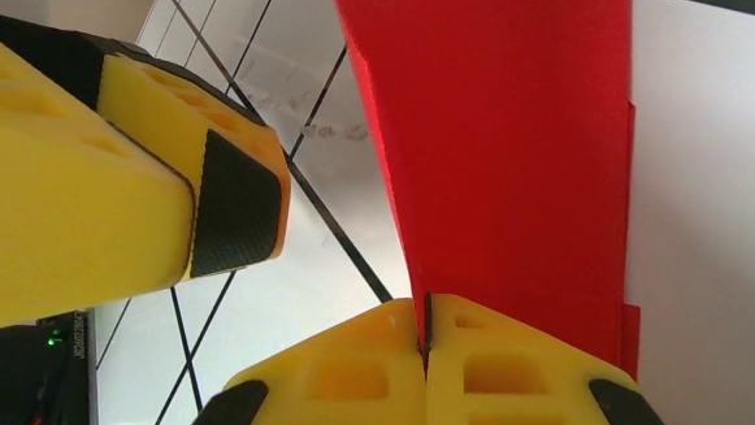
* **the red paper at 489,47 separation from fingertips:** 7.0 centimetres.
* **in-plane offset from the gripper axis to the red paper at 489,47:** Right by 1.6 centimetres, up by 3.4 centimetres.
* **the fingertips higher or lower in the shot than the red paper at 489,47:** Lower.
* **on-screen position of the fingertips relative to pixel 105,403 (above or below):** Above.
